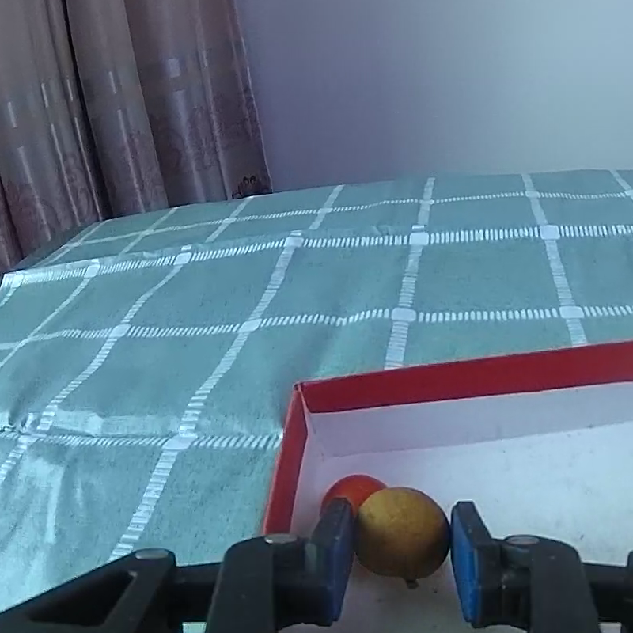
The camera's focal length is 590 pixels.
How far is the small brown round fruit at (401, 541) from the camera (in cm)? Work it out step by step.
Actual span ~ 2.3 cm
Edges: (400, 577), (404, 487)
Span in the image = sqrt((404 - 400)**2 + (577 - 487)**2) = 90 px
Distance from the camera = focal length * actual span / span in the image = 590 * 2.3 / 90 = 15.1 cm
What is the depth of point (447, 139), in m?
1.108
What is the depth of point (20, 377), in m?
0.320
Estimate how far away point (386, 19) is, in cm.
100.4
